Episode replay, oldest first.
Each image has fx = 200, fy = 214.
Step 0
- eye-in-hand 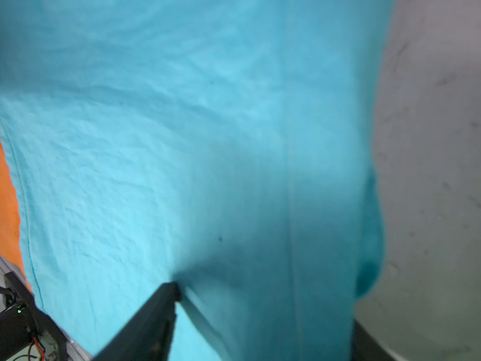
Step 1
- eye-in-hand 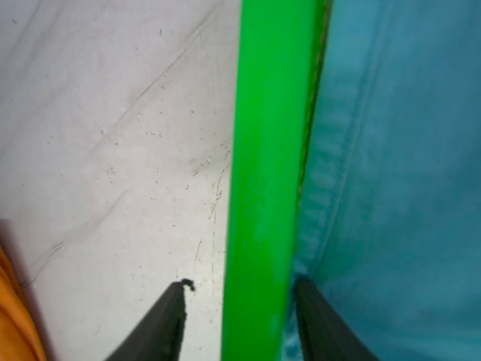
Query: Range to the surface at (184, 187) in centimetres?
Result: 16.5cm
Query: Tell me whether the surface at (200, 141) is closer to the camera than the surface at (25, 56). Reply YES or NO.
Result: YES
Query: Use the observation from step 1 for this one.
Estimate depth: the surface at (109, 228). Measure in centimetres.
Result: 18.9cm
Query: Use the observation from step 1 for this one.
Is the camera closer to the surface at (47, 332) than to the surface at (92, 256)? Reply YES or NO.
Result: NO
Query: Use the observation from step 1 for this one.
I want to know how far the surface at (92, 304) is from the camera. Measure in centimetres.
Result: 21.0cm
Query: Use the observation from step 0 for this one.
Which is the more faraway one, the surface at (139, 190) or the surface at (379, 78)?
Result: the surface at (139, 190)
